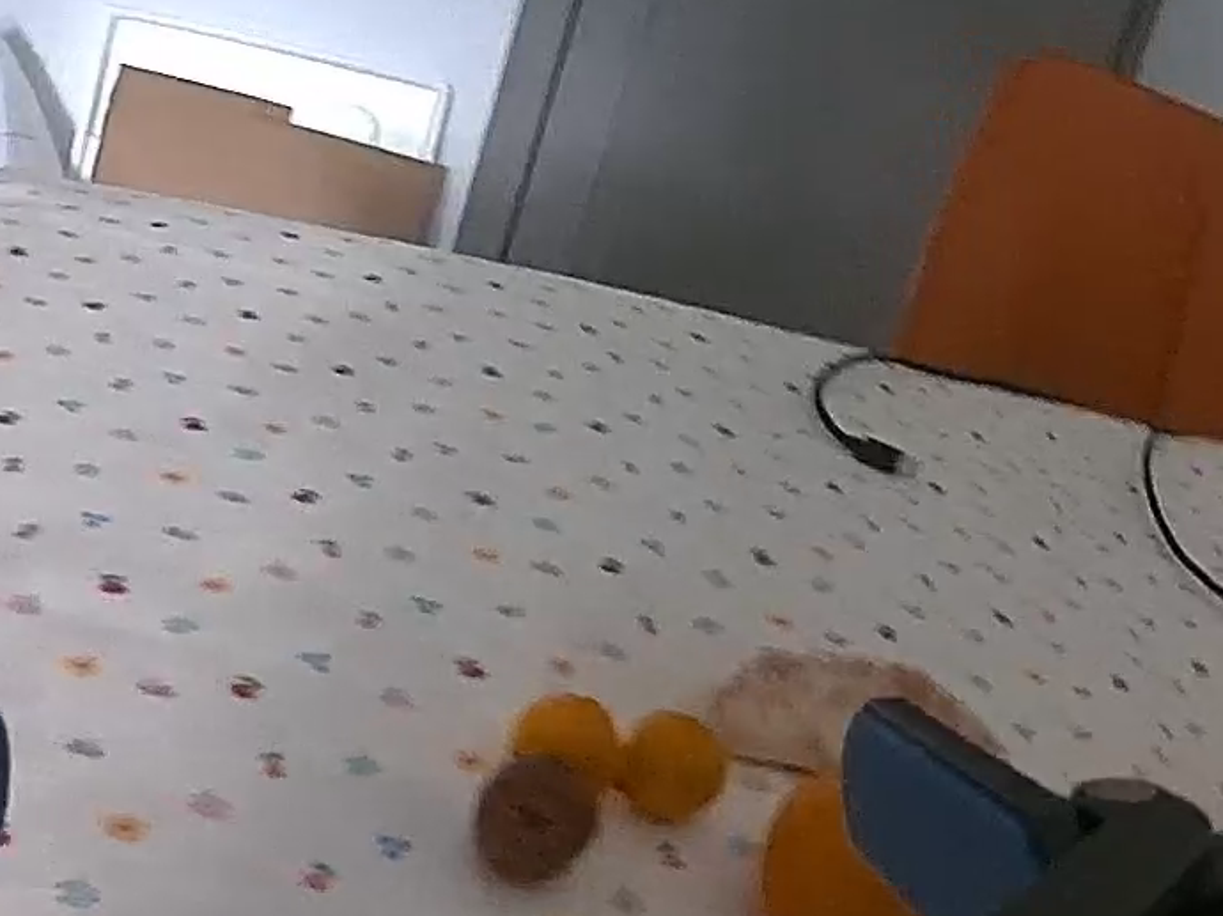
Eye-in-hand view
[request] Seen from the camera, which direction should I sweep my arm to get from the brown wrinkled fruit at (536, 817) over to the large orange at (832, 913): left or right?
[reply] Right
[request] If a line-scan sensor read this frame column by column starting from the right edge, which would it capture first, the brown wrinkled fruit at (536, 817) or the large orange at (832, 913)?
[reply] The large orange
